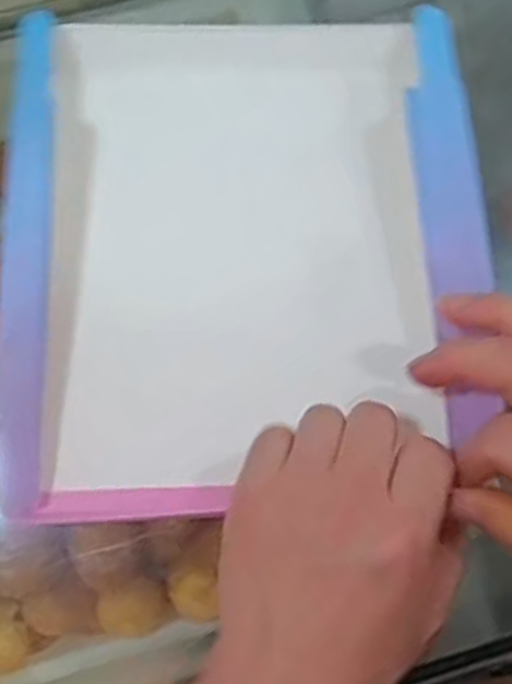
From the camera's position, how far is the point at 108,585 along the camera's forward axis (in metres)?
0.647

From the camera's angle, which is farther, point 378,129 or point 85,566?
point 85,566

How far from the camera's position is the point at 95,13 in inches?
33.00

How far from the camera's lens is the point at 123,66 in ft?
1.476

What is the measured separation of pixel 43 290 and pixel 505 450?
0.242 meters

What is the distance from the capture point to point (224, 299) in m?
0.435

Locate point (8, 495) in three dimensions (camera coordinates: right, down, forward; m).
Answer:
(-0.121, 0.074, 0.402)

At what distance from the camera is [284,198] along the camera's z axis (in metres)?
0.444

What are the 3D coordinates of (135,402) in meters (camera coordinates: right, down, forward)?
(-0.062, 0.031, 0.423)

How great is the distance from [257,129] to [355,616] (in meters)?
0.263

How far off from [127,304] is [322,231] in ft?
0.370

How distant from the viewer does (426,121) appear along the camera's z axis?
41.7cm

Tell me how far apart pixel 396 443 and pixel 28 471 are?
185mm

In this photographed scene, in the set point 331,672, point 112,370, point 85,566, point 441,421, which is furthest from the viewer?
point 85,566

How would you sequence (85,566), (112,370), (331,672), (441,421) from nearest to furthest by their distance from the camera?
1. (331,672)
2. (441,421)
3. (112,370)
4. (85,566)

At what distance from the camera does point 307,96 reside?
0.453 meters

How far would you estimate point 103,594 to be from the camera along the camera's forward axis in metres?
0.651

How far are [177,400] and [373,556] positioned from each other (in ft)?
0.485

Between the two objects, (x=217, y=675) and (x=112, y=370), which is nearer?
(x=217, y=675)

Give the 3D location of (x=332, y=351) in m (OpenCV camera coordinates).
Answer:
(0.040, 0.004, 0.421)

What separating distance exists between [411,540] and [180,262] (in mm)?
197

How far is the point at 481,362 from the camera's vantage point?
34.0 centimetres

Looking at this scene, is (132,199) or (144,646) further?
(144,646)
